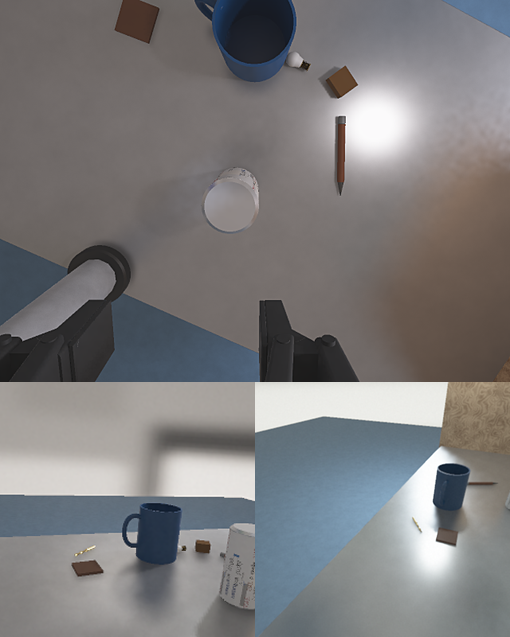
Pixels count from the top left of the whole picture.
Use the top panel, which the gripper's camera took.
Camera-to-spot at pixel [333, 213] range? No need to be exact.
51 centimeters.
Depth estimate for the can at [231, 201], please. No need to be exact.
38 centimeters.
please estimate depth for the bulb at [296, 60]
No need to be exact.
45 centimeters.
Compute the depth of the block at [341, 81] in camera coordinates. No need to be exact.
46 centimeters.
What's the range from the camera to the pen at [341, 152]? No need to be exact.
48 centimeters.
